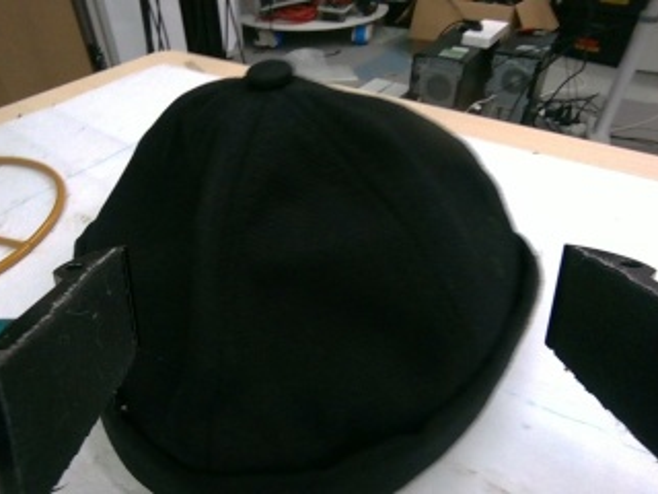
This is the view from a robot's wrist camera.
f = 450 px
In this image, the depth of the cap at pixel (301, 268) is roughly 0.13 m.
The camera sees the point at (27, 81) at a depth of 1.53 m.
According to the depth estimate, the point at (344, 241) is 0.13 m from the camera.
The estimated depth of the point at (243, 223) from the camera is 0.13 m.
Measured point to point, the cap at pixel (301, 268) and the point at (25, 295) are 0.17 m apart.
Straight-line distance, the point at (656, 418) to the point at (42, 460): 0.09 m.
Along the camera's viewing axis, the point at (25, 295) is 0.21 m out.
